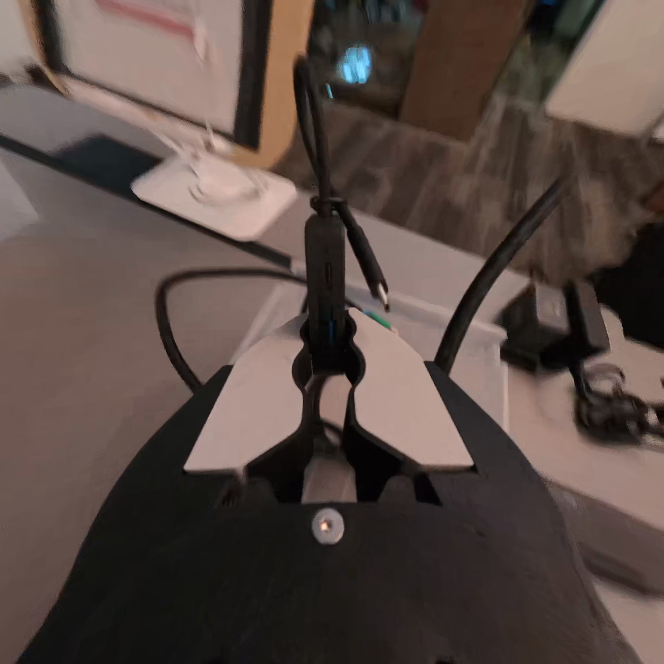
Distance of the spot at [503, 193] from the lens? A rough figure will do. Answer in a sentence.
The range from the camera to the spot at [503, 193] is 1.9 meters.
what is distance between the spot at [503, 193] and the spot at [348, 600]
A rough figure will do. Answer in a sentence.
The straight-line distance between the spot at [503, 193] and the spot at [348, 600] is 2.4 meters.
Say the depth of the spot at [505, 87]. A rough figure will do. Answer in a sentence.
In this image, the depth of the spot at [505, 87] is roughly 3.0 meters.
